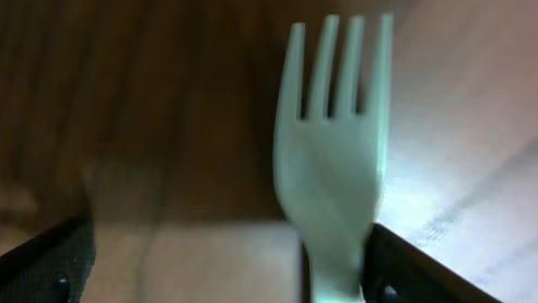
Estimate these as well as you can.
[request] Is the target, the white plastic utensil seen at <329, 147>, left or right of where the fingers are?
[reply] Right
